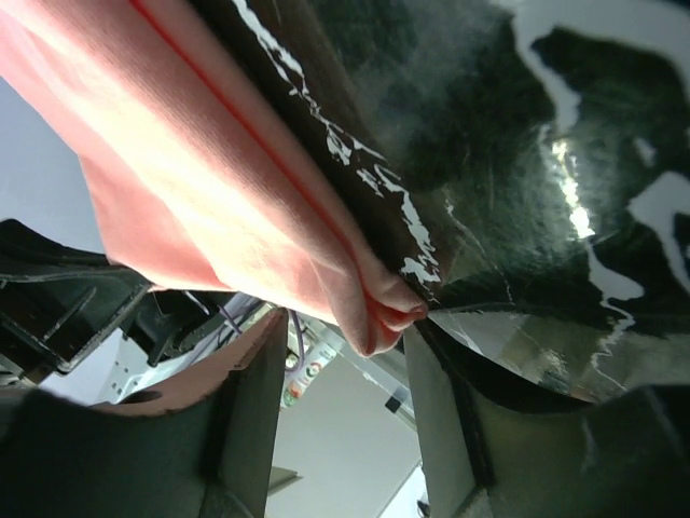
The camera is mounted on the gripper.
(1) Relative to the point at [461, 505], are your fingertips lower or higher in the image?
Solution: higher
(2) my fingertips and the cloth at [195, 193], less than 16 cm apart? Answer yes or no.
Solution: yes
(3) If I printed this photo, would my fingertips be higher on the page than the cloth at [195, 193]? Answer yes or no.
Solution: no
